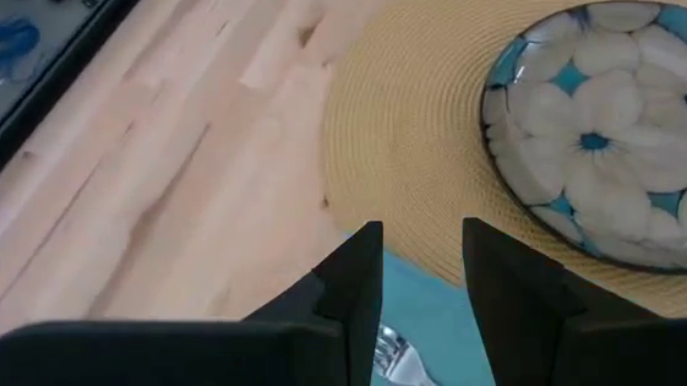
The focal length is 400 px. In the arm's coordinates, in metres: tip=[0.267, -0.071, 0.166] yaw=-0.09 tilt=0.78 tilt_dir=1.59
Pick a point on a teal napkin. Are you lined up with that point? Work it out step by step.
Teal napkin: pixel (427, 313)
Spot straight below the gripper: (431, 301)
Offset right in the picture ≈ -0.002 m
Offset up in the picture ≈ -0.006 m
Picture right, in the arm's axes = (cos(yaw), sin(yaw)) = (cos(-0.09), sin(-0.09)) = (0.996, -0.090)
Picture up, in the arm's axes = (-sin(yaw), cos(yaw)) = (0.090, 0.996)
Move = offset right · picture right + offset up · picture up = -0.002 · (0.996, -0.090) + (-0.006) · (0.090, 0.996) = (-0.003, -0.006) m
Target = tip + move = (0.267, -0.071) + (-0.003, -0.006) = (0.264, -0.077) m
Distance to move = √((-0.003)² + (-0.006)²) = 0.007 m
Lined up (within 0.02 m)? 0.007 < 0.02, so yes
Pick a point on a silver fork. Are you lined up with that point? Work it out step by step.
Silver fork: pixel (398, 365)
Spot straight below the gripper: (431, 301)
Offset right in the picture ≈ -0.022 m
Offset up in the picture ≈ -0.037 m
Picture right, in the arm's axes = (cos(yaw), sin(yaw)) = (cos(-0.09), sin(-0.09)) = (0.996, -0.090)
Picture up, in the arm's axes = (-sin(yaw), cos(yaw)) = (0.090, 0.996)
Move = offset right · picture right + offset up · picture up = -0.022 · (0.996, -0.090) + (-0.037) · (0.090, 0.996) = (-0.025, -0.035) m
Target = tip + move = (0.267, -0.071) + (-0.025, -0.035) = (0.242, -0.106) m
Distance to move = √((-0.025)² + (-0.035)²) = 0.043 m
Lined up (within 0.02 m)? 0.043 ≥ 0.02, so no
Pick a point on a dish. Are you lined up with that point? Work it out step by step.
Dish: pixel (630, 97)
Spot straight below the gripper: (431, 301)
Offset right in the picture ≈ 0.157 m
Offset up in the picture ≈ 0.145 m
Picture right, in the arm's axes = (cos(yaw), sin(yaw)) = (cos(-0.09), sin(-0.09)) = (0.996, -0.090)
Picture up, in the arm's axes = (-sin(yaw), cos(yaw)) = (0.090, 0.996)
Move = offset right · picture right + offset up · picture up = 0.157 · (0.996, -0.090) + 0.145 · (0.090, 0.996) = (0.169, 0.130) m
Target = tip + move = (0.267, -0.071) + (0.169, 0.130) = (0.436, 0.059) m
Distance to move = √(0.169² + 0.130²) = 0.213 m
Lined up (within 0.02 m)? 0.213 ≥ 0.02, so no
